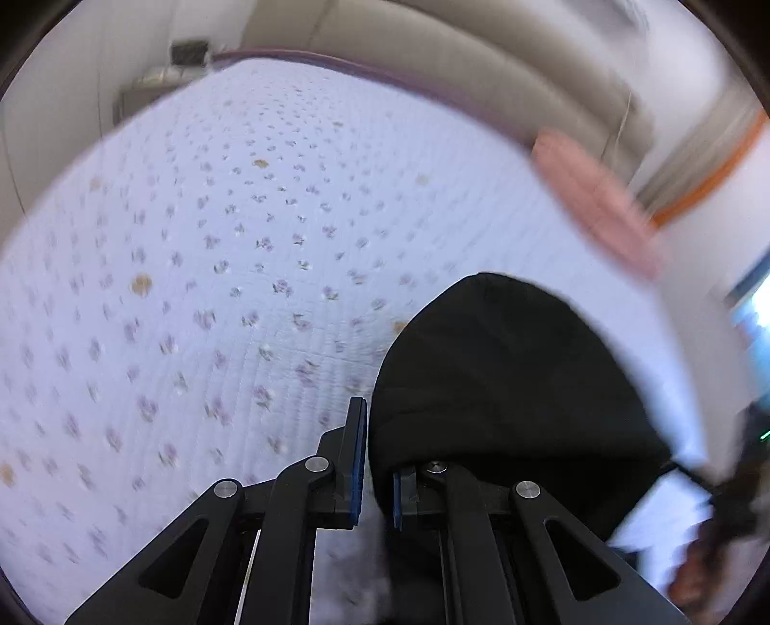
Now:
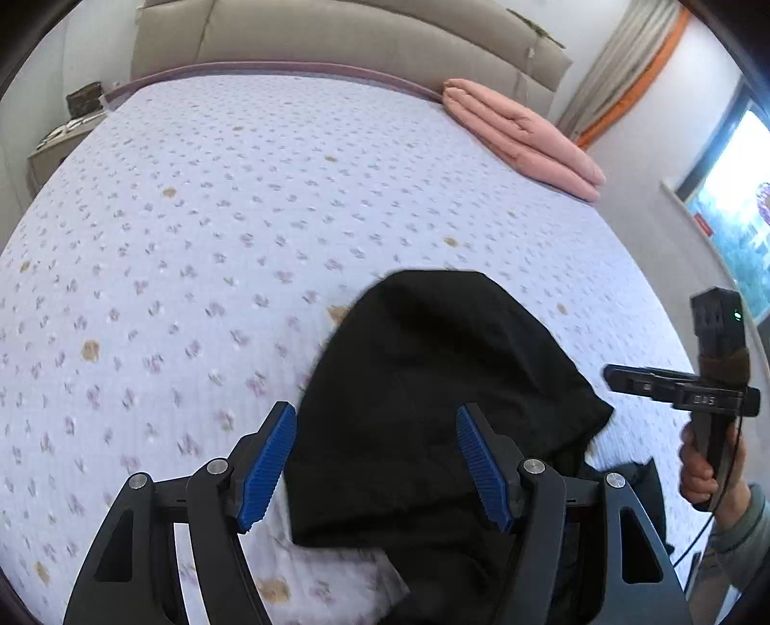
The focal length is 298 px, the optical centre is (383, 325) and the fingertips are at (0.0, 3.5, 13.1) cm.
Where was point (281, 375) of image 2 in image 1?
[332, 370]
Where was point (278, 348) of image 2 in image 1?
[336, 343]
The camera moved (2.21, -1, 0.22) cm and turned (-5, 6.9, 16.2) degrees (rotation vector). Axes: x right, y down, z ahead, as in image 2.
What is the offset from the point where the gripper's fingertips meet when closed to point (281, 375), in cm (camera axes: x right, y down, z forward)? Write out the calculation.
Same point in image 1: (332, 370)
Lens distortion: too large to triangulate
Depth ≈ 22.4 cm
Right of the camera ≈ -8.1 cm
Down from the camera ≈ 4.0 cm
Offset = (right, down, depth) − fingertips = (-8.1, 4.0, 22.4) − (0.0, 3.5, 13.1) = (-8.1, 0.5, 9.3) cm
Between the fingers? no
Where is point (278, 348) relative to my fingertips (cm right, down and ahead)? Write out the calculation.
Same point in image 1: (336, 343)
Lens distortion: too large to triangulate
Depth ≈ 23.6 cm
Right of the camera ≈ -8.7 cm
Down from the camera ≈ 1.9 cm
Offset = (right, down, depth) − fingertips = (-8.7, 1.9, 23.6) − (0.0, 3.5, 13.1) = (-8.7, -1.6, 10.5) cm
Between the fingers? no
